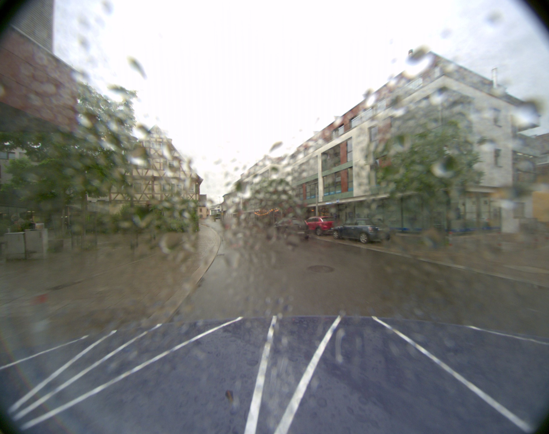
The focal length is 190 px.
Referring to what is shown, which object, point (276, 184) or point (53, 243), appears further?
point (276, 184)

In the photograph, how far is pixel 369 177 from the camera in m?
16.7

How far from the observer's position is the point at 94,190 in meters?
14.9

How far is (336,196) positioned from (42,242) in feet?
67.7

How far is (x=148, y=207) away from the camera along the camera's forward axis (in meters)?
24.4

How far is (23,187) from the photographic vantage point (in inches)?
524

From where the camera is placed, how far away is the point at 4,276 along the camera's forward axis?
5.48 meters

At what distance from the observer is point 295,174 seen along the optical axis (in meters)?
30.5

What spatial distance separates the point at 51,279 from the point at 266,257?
20.9 ft

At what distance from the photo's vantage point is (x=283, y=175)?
30.1m

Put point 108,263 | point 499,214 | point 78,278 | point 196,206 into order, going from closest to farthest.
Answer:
point 78,278 < point 108,263 < point 499,214 < point 196,206

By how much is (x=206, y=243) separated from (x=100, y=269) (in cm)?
634

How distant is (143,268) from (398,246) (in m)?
11.5

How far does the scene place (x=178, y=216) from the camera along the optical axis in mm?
22388

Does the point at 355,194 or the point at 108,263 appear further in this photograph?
the point at 355,194

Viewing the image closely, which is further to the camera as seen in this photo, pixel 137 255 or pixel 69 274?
pixel 137 255

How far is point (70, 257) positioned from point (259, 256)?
25.8ft

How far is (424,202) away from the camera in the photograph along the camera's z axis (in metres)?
14.2

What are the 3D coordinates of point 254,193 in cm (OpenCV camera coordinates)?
(-274, -329, 2451)

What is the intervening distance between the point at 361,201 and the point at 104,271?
1871 centimetres

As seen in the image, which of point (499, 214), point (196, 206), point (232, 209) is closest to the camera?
point (499, 214)

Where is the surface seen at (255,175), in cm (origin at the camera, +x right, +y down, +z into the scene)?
(-377, -793, 3546)

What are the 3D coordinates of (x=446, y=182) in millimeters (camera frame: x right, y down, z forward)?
(7973, -1687, 9010)
